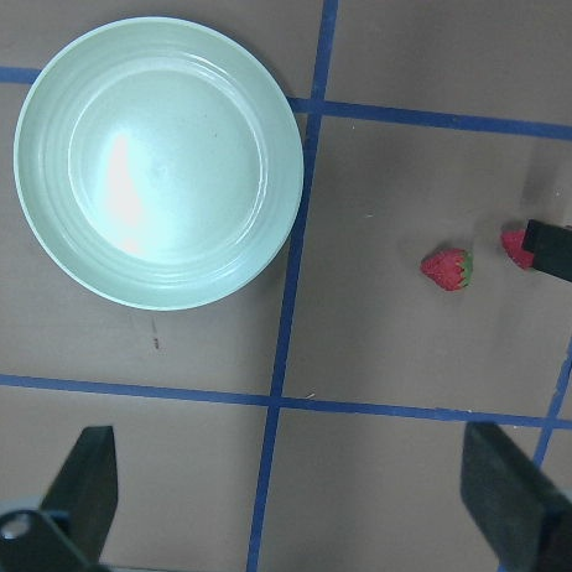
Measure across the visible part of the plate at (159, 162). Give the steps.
Actual size ~ 19.6 cm
Edge pixels: (13, 164), (302, 164)
Apparent size = 302 - 13 = 289 px
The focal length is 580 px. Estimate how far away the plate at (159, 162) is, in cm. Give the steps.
Distance = focal length * actual size / apparent size = 580 * 19.6 / 289 = 39.3 cm
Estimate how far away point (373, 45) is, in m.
0.395
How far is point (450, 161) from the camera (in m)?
0.423
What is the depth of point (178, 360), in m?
0.474
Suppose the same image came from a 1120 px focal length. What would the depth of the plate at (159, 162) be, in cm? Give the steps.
Distance = focal length * actual size / apparent size = 1120 * 19.6 / 289 = 76.0 cm
